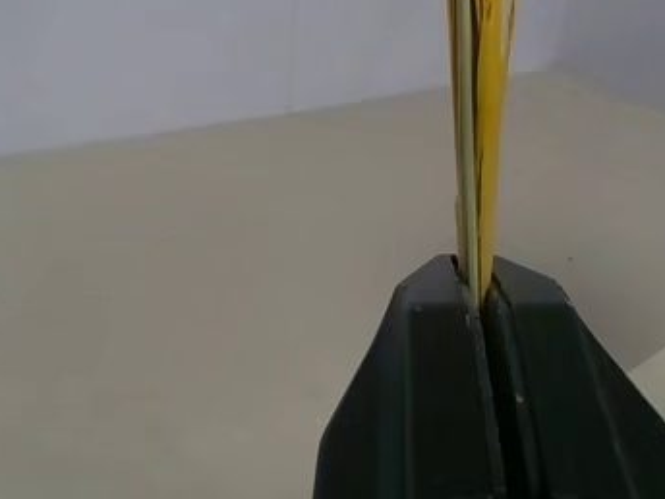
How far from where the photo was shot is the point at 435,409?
0.066 m

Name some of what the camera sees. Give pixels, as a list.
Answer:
- stalks [478,111]

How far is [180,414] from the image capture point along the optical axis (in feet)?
1.066

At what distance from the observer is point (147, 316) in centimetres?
38.7

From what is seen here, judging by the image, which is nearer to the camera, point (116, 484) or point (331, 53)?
point (116, 484)

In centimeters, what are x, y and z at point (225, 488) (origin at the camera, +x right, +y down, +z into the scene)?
(-4.0, 8.9, 29.1)

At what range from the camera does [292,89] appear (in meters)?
0.666

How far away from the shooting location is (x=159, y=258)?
438 millimetres

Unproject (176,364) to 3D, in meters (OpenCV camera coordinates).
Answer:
(-0.070, 0.052, 0.355)

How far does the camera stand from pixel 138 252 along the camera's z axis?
0.441 meters

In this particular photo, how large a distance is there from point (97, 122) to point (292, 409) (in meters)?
0.312

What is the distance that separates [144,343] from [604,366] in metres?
0.318

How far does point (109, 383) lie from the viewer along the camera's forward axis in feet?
1.111

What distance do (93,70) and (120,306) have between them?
0.719 ft

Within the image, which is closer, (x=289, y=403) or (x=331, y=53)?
(x=289, y=403)

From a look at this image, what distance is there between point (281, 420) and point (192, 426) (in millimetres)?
37

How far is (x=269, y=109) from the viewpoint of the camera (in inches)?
25.92
